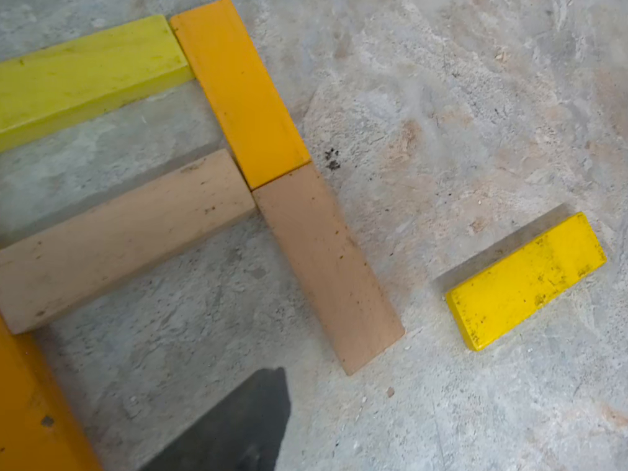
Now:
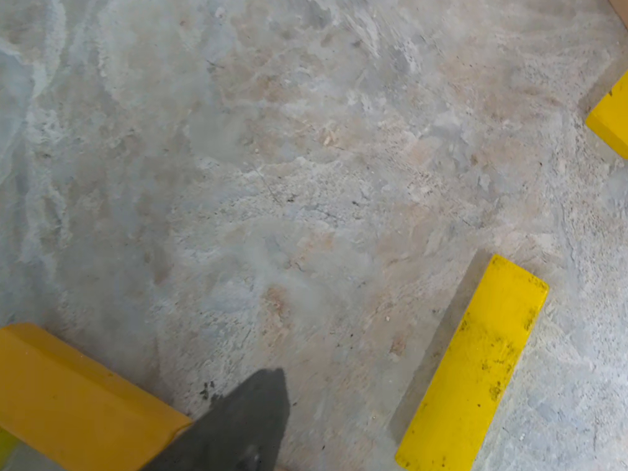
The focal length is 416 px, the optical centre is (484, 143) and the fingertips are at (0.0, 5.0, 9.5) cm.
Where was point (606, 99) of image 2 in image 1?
out of view
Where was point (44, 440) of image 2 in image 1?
[216, 95]
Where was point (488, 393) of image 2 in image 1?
[534, 297]
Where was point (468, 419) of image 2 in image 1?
[513, 304]
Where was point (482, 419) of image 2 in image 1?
[522, 311]
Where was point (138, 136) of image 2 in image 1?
out of view
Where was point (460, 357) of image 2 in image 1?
[528, 260]
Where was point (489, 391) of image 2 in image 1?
[535, 296]
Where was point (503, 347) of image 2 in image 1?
[558, 275]
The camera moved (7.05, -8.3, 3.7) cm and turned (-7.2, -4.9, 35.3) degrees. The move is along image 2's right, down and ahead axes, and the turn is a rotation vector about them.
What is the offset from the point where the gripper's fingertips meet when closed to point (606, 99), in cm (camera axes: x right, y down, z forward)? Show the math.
Match in image 1: out of view, so can't triangulate
Estimated depth ≈ 21.7 cm
Right of the camera = (x - centre x) × depth / focal length = (606 - 484) × 21.7 / 416 = 6.4 cm
Down from the camera = (y - centre y) × depth / focal length = (99 - 143) × 21.7 / 416 = -2.3 cm
From the fingertips = (right, down, depth) - fingertips = (6.4, -2.3, 21.7) - (0.0, 5.0, 9.5) = (6.4, -7.3, 12.2) cm
Is that point where the fingertips would close? no
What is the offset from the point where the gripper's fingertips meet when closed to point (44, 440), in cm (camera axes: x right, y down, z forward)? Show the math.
Match in image 1: (216, 95)
Lens distortion: small, but non-square pixels can throw off triangulation
Estimated depth ≈ 16.4 cm
Right of the camera ≈ -17.5 cm
Down from the camera ≈ 11.0 cm
From the fingertips = (right, down, depth) - fingertips = (-17.5, 11.0, 16.4) - (0.0, 5.0, 9.5) = (-17.5, 6.0, 6.9) cm
Is that point where the fingertips would close? no
